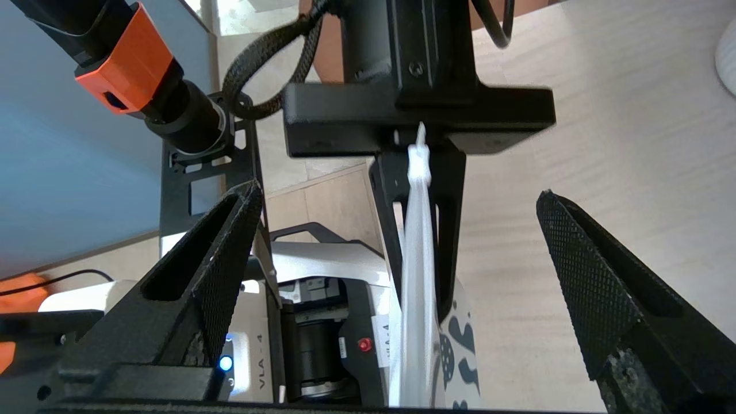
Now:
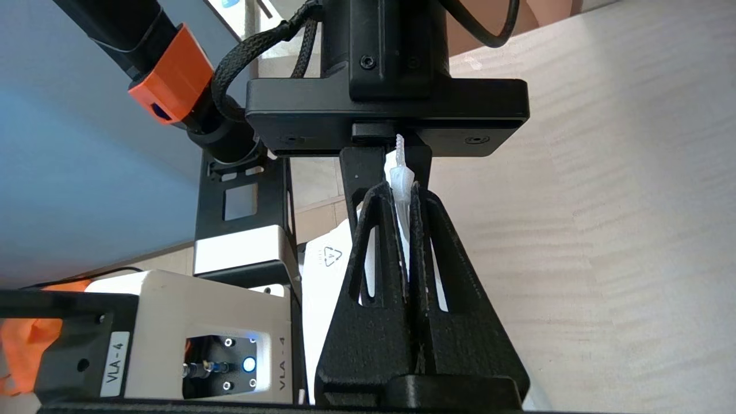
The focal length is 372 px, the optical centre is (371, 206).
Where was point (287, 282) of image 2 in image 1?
[261, 277]
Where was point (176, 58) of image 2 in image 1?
[134, 42]
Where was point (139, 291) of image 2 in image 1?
[104, 306]
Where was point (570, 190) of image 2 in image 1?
[553, 185]
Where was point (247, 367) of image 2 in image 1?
[223, 366]
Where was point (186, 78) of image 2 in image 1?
[145, 63]
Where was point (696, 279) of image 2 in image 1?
[671, 272]
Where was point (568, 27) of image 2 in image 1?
[547, 16]
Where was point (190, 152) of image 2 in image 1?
[147, 139]
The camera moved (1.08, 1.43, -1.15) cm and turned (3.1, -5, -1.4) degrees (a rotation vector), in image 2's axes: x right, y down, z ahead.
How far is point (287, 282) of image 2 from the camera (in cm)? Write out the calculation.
In image 1: (261, 277)
Lens distortion: small
Without the rotation = (261, 277) rotated by (-3.1, 5, 1.4) degrees = (293, 294)
Shift in y = 294 - 282 = 12 px
Pixels from centre = 294 - 206 = 88 px
Depth = (focal length × move down - pixels from centre × move ahead) / shift = (372 × 1.43 - 88 × (-1.15)) / 12 = (531.96 - (-101.2)) / 12 = 633.16 / 12 = 52.8 cm
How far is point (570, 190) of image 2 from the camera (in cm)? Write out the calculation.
In image 1: (553, 185)
Lens distortion: small
Without the rotation = (553, 185) rotated by (-3.1, 5, 1.4) degrees = (595, 210)
Shift in x = 595 - 570 = 25 px
Pixels from centre = 595 - 371 = 224 px
Depth = (focal length × move right - pixels from centre × move ahead) / shift = (372 × 1.08 - 224 × (-1.15)) / 25 = (401.76 - (-257.6)) / 25 = 659.36 / 25 = 26.4 cm
